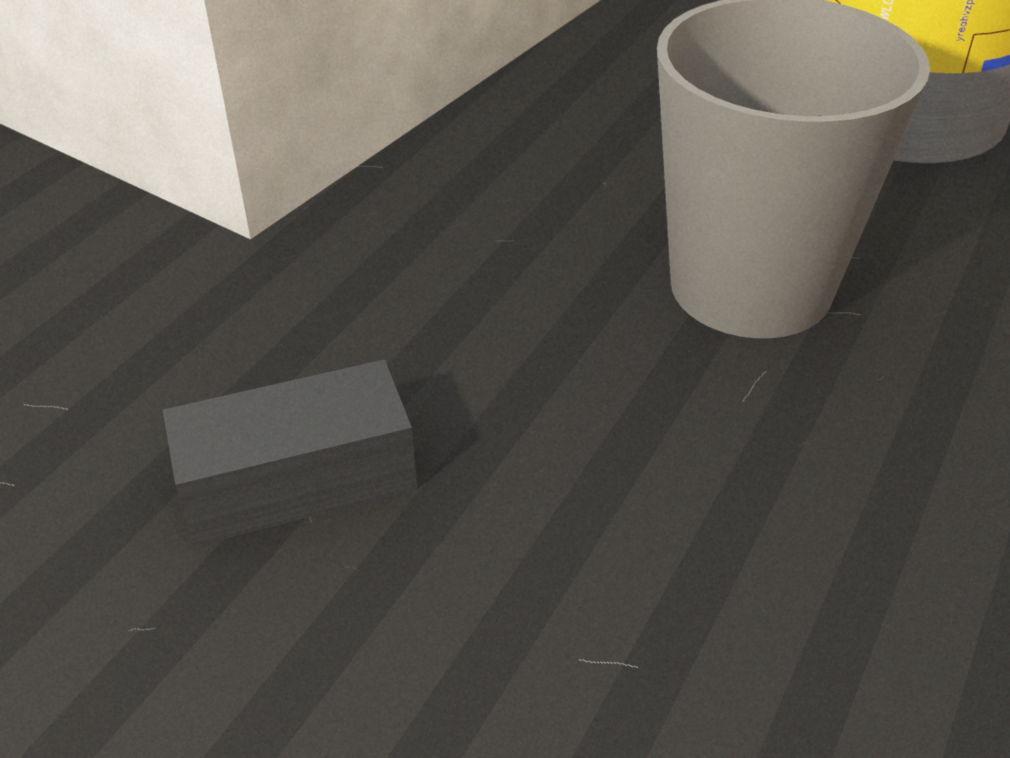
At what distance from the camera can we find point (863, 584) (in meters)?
0.312

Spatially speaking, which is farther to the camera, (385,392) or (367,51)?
(367,51)

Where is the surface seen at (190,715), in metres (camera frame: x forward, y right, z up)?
(0.284, -0.078, -0.083)

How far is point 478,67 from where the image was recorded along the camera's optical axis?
20.26 inches

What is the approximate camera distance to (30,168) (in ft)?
1.543

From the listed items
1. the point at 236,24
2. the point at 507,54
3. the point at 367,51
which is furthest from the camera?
the point at 507,54

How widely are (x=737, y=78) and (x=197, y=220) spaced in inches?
8.22

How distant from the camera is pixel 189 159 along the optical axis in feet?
1.398

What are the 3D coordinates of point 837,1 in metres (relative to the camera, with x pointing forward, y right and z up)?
(0.452, 0.131, 0.149)

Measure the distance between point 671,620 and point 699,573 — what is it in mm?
18

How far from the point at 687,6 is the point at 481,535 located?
13.98 inches

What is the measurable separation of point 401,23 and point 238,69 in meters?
0.089

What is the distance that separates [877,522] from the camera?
328mm

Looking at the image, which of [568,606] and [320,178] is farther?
[320,178]

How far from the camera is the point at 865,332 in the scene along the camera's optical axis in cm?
39.0

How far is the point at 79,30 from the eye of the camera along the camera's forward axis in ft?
1.380

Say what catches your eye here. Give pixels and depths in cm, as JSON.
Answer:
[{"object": "cup", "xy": [771, 173], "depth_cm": 33.4}]

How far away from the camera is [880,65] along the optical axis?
36.6 centimetres
